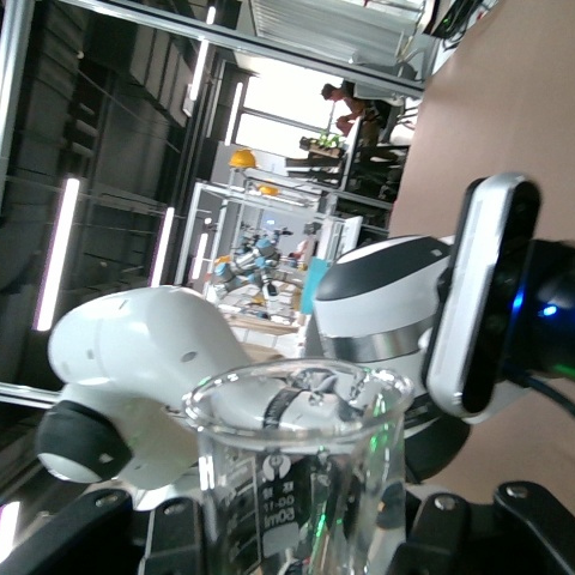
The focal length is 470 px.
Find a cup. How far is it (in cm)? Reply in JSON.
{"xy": [301, 436], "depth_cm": 9.8}
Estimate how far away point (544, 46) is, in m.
0.661
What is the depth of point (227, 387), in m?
0.125
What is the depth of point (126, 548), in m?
0.098
